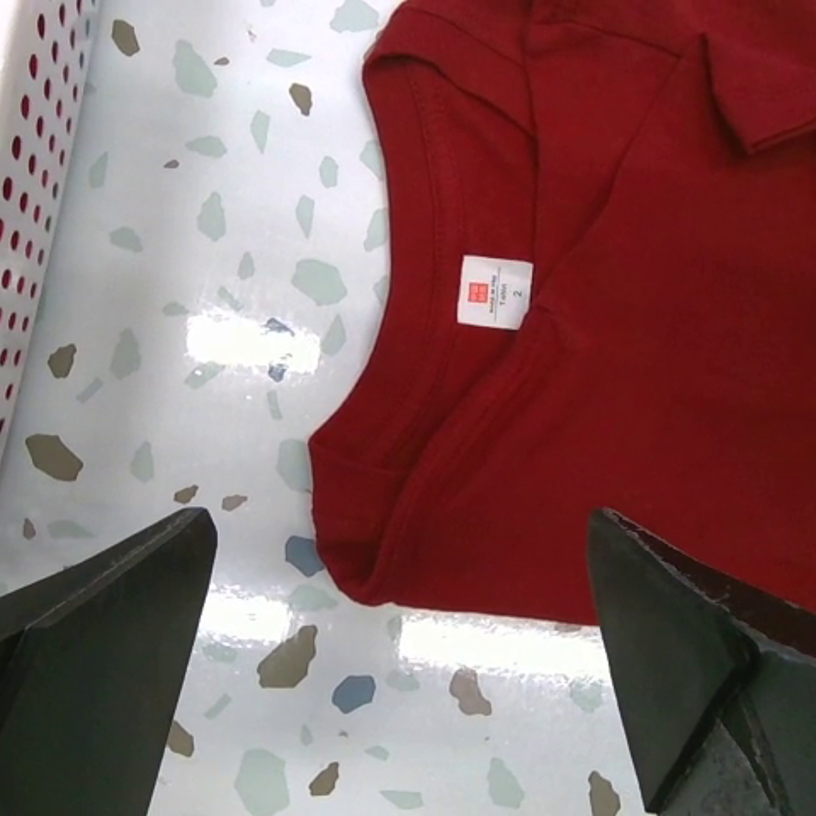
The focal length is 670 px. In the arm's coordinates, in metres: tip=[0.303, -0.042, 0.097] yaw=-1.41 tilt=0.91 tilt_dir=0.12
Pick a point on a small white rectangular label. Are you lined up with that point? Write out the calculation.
Small white rectangular label: at (497, 284)
Going straight down, the gripper lands at: (392, 500)
Offset right in the picture ≈ 0.037 m
Offset up in the picture ≈ 0.077 m
Picture right, in the arm's axes = (cos(yaw), sin(yaw)) = (cos(-1.41), sin(-1.41)) = (0.160, -0.987)
Picture up, in the arm's axes = (-sin(yaw), cos(yaw)) = (0.987, 0.160)
Move = offset right × picture right + offset up × picture up = 0.037 × (0.160, -0.987) + 0.077 × (0.987, 0.160) = (0.082, -0.024) m
New position = tip + move = (0.303, -0.042) + (0.082, -0.024) = (0.385, -0.066) m
Distance to move = √(0.082² + (-0.024)²) = 0.085 m
Lined up (within 0.02 m)? 0.085 ≥ 0.02, so no
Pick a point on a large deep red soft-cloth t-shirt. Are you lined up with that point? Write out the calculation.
Large deep red soft-cloth t-shirt: at (726, 182)
Going straight down, the gripper lands at: (392, 500)
Offset right in the picture ≈ 0.122 m
Offset up in the picture ≈ 0.118 m
Picture right, in the arm's axes = (cos(yaw), sin(yaw)) = (cos(-1.41), sin(-1.41)) = (0.160, -0.987)
Picture up, in the arm's axes = (-sin(yaw), cos(yaw)) = (0.987, 0.160)
Move = offset right × picture right + offset up × picture up = 0.122 × (0.160, -0.987) + 0.118 × (0.987, 0.160) = (0.136, -0.102) m
New position = tip + move = (0.303, -0.042) + (0.136, -0.102) = (0.439, -0.144) m
Distance to move = √(0.136² + (-0.102)²) = 0.170 m
Lined up (within 0.02 m)? 0.170 ≥ 0.02, so no
